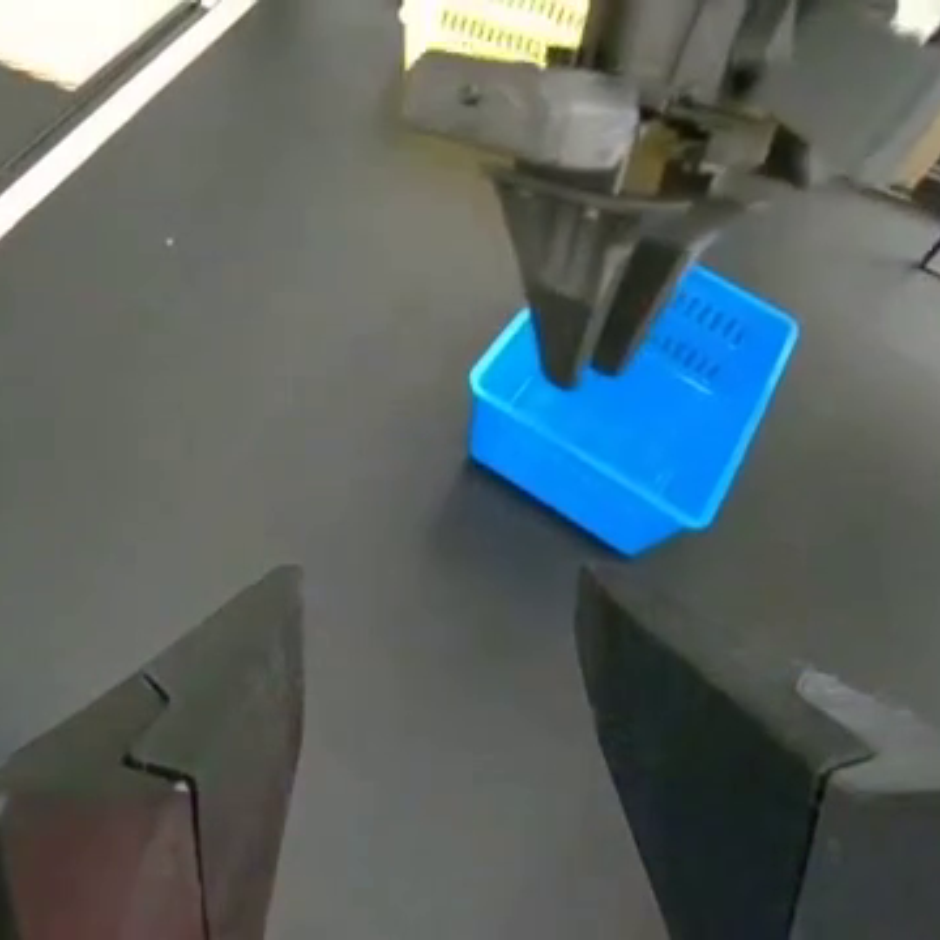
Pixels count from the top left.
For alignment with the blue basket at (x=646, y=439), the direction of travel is right.
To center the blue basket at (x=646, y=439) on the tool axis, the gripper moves 119 mm right and 83 mm down.
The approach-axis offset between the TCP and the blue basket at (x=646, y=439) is 310 mm.
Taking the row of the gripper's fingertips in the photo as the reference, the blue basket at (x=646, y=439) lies above it.
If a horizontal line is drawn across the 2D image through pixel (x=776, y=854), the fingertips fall above it.
